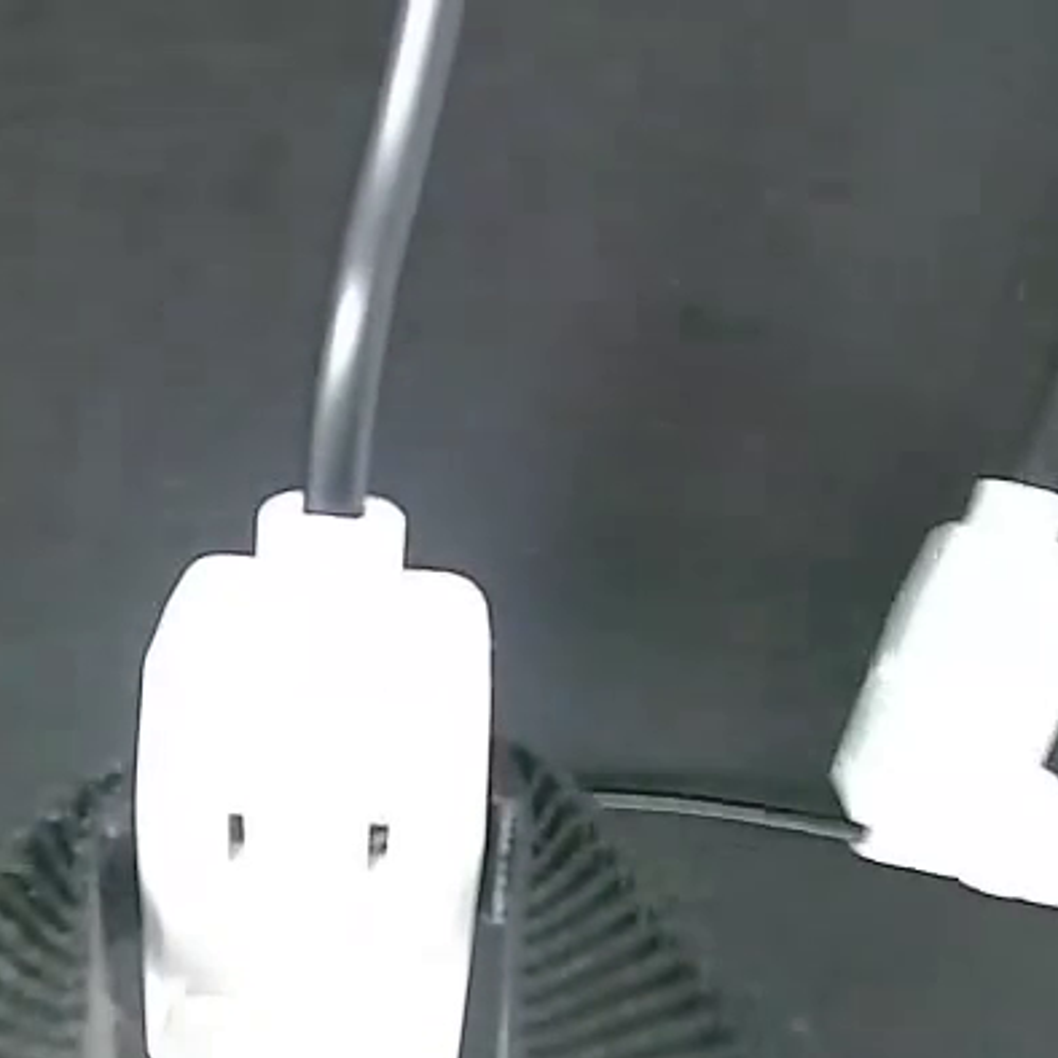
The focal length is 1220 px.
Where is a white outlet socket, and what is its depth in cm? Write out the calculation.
Position in the image: (312, 809)
Opposite edges: (138, 887), (477, 895)
Span in the image = √((477 - 138)² + (895 - 887)²) = 339 px
Actual span ≈ 3.3 cm
Distance = focal length × actual span / span in the image = 1220 × 3.3 / 339 = 11.9 cm
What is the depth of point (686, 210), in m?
0.182
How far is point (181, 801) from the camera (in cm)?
11.7
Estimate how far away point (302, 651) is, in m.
0.118
